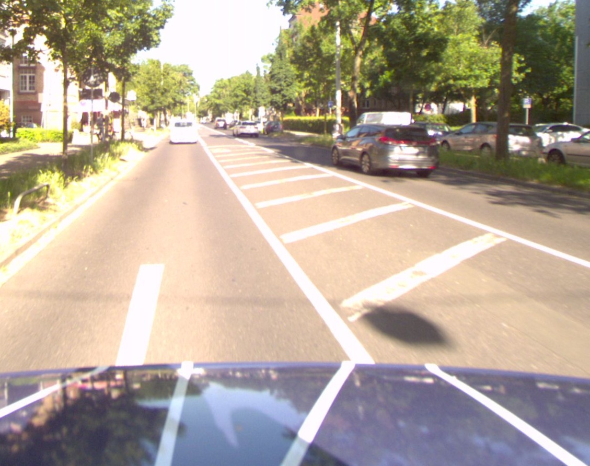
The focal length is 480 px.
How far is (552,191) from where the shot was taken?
1215cm

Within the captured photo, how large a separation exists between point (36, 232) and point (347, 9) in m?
20.0

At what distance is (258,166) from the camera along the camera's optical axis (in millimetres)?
15868

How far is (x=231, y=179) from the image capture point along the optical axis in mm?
12725

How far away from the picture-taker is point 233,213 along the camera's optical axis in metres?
8.46

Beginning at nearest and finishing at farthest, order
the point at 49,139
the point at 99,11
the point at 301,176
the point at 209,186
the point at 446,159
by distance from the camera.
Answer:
the point at 99,11 < the point at 209,186 < the point at 446,159 < the point at 301,176 < the point at 49,139

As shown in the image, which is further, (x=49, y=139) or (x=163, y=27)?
(x=49, y=139)

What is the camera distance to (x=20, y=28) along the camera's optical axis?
914 centimetres

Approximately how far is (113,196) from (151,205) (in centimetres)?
152

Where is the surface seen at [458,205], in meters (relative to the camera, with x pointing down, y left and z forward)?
(-0.62, -2.95, 10.08)

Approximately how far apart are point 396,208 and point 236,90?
5668 centimetres

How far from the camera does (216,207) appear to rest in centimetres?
896

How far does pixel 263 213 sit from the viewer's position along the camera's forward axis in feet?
27.6

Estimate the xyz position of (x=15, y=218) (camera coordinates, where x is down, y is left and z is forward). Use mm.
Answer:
(-115, 4040, 6322)

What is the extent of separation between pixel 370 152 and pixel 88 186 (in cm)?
736

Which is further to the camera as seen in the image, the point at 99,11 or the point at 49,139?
the point at 49,139

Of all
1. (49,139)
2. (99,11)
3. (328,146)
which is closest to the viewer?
(99,11)

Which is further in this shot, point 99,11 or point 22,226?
point 99,11

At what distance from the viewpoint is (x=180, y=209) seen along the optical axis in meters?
8.89

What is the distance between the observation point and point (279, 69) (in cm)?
4182

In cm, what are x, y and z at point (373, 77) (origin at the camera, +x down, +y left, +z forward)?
(-2035, -1000, 6374)

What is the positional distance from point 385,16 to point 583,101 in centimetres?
2666

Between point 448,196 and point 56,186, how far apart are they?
323 inches
